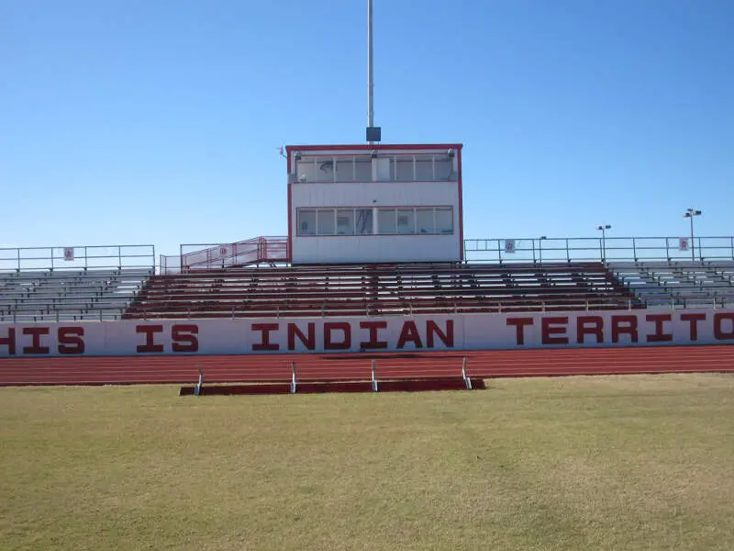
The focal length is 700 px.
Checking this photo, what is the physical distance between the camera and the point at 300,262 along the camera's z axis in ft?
95.0

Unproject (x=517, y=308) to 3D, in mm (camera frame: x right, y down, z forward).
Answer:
(5118, 1111, 24031)

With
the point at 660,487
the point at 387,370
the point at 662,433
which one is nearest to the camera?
the point at 660,487

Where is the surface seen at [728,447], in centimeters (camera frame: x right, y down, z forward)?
(430, 205, 840)

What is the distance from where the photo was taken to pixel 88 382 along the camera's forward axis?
666 inches

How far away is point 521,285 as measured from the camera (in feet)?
89.9

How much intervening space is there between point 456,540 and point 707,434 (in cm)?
523

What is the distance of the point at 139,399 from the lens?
1359cm

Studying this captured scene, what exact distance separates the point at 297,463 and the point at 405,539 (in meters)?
2.72

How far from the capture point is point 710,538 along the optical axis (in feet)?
17.9

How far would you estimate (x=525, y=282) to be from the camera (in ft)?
90.7

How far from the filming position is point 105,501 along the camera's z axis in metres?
6.60

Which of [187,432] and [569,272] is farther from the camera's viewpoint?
[569,272]

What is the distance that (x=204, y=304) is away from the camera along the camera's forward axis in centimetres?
2566

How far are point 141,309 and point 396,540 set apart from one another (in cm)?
2086

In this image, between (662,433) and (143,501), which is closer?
(143,501)

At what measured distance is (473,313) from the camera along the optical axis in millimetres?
23000

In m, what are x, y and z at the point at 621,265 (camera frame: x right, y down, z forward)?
(10.91, -0.41, 30.17)

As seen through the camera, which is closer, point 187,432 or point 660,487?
point 660,487

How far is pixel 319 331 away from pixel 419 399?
9727 mm

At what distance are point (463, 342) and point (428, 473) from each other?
1517 cm

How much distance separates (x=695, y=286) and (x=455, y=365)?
14.4 meters

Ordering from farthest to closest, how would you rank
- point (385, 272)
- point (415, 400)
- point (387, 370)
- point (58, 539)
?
point (385, 272) → point (387, 370) → point (415, 400) → point (58, 539)
